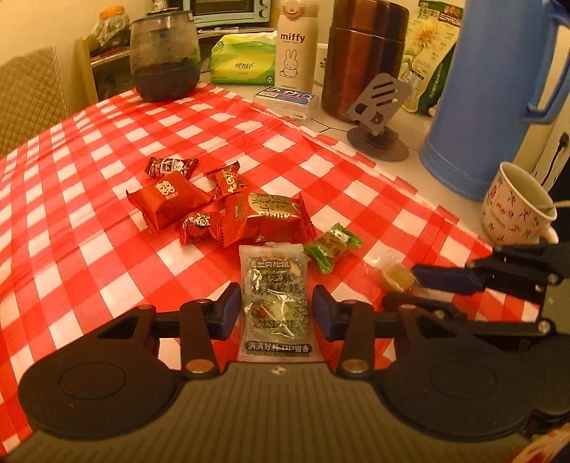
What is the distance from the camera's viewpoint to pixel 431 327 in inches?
3.02

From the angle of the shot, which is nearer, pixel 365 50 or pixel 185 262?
pixel 185 262

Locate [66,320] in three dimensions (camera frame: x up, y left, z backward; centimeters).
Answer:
(-7.0, 15.4, -13.9)

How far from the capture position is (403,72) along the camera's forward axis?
446 mm

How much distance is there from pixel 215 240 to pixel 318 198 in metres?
0.10

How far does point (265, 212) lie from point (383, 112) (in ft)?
0.66

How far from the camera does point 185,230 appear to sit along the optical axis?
0.19 metres

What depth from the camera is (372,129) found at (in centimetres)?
28.0

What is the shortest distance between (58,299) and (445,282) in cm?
28.6

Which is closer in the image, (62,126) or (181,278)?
(181,278)

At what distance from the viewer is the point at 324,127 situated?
351 mm

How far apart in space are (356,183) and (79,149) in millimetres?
368

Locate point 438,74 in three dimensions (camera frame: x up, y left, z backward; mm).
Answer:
(277, -296, -366)

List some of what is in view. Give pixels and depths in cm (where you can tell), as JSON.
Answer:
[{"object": "blue thermos", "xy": [498, 89]}, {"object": "patterned cup", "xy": [517, 206]}, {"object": "red checked tablecloth", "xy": [88, 249], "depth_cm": 18.2}, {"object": "brown canister", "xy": [363, 53], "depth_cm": 29.6}, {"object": "green candy", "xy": [331, 245], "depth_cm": 18.8}, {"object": "dark glass jar", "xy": [163, 56]}]

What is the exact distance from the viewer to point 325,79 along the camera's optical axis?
1.194ft

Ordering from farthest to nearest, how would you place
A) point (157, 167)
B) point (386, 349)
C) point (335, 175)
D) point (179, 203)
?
point (335, 175) > point (157, 167) > point (179, 203) > point (386, 349)

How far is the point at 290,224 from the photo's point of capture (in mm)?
192

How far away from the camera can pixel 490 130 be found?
0.21 metres
